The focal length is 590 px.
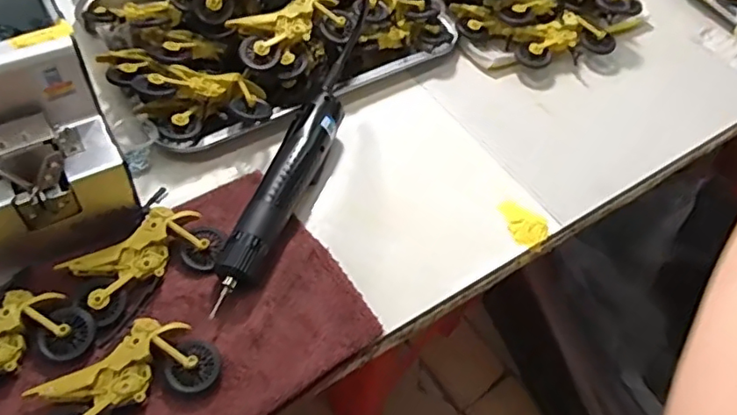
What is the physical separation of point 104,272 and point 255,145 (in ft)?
0.584

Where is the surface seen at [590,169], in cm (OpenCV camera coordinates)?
(21.0, -3.6, 56.6)

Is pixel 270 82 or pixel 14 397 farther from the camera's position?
pixel 270 82

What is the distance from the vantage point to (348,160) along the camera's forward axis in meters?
0.868

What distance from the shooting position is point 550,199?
548 mm

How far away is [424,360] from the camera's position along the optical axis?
1206 mm

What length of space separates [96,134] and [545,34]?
1.513 ft

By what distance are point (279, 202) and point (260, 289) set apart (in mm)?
71

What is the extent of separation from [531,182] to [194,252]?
0.313 meters

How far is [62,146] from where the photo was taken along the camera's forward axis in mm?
408

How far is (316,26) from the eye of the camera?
563mm

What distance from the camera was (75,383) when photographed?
380 mm

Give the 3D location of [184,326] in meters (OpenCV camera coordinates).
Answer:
(-0.132, 0.085, 0.419)

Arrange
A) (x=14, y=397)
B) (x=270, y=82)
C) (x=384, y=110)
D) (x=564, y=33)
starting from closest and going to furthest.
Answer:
(x=14, y=397), (x=270, y=82), (x=564, y=33), (x=384, y=110)

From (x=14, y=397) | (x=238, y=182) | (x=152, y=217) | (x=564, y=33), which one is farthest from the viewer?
(x=564, y=33)

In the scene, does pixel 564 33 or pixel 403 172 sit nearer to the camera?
pixel 564 33

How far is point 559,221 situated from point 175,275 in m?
0.331

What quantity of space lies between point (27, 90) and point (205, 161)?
0.525 ft

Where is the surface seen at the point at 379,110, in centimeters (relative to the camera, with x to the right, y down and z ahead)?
(1.5, -14.0, 85.2)

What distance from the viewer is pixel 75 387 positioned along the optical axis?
0.379 meters

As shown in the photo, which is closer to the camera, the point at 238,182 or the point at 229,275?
the point at 229,275

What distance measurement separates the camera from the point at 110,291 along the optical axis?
424mm

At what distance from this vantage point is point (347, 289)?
0.456 metres
